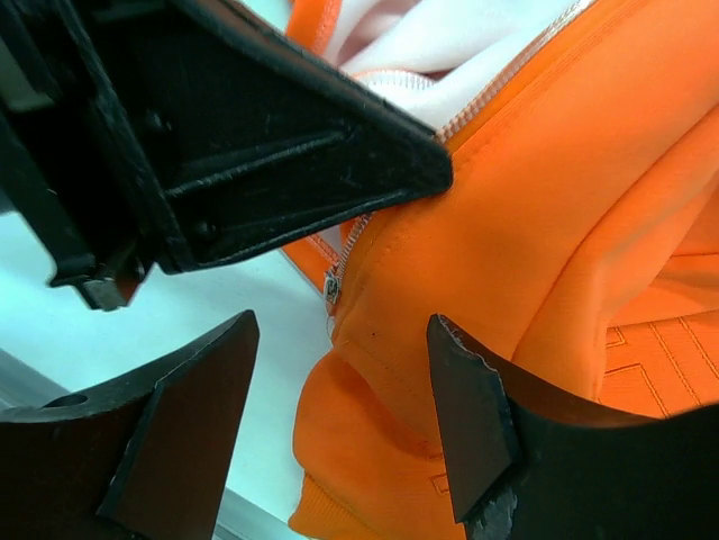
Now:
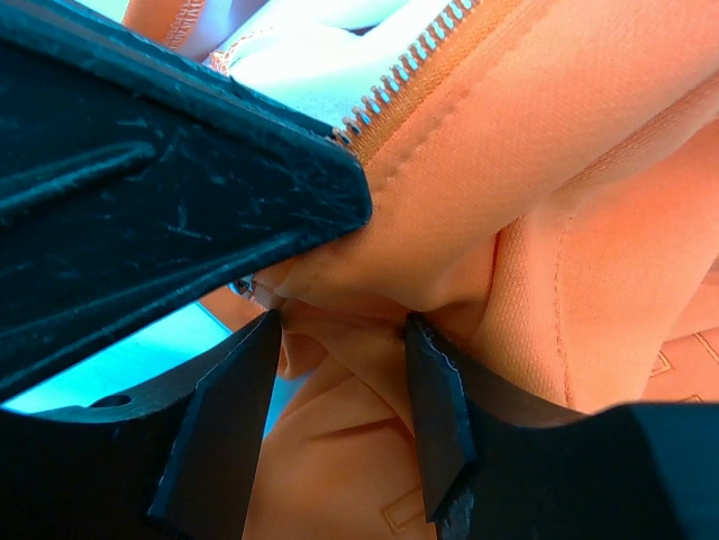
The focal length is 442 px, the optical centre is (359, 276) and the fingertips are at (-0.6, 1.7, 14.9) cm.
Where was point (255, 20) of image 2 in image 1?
[355, 63]
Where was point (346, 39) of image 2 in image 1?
[428, 82]
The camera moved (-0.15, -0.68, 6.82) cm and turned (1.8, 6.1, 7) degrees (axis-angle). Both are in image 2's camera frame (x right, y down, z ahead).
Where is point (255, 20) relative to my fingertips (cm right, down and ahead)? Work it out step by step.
Same point in image 1: (355, 63)
Lens distortion: small
Without the rotation = (355, 63) rotated by (-1.8, -6.1, -7) degrees = (283, 83)
Disparity in y = 83 - 20 = 63 px
Pixels from centre = 83 - 276 = -193 px
Depth = (focal length · move down - pixels from centre · move ahead) / disparity = (442 · (-0.68) - (-193) · 6.82) / 63 = (-300.56 - (-1316.26)) / 63 = 1015.7 / 63 = 16.1 cm
Right of the camera = (x - centre x) · depth / focal length = (255 - 359) · 16.1 / 442 = -3.8 cm
Down from the camera = (y - centre y) · depth / focal length = (20 - 276) · 16.1 / 442 = -9.3 cm
From the fingertips = (right, down, depth) - fingertips = (-3.8, -9.3, 16.1) - (-0.6, 1.7, 14.9) = (-3.2, -11.0, 1.2) cm
Between the fingers? no
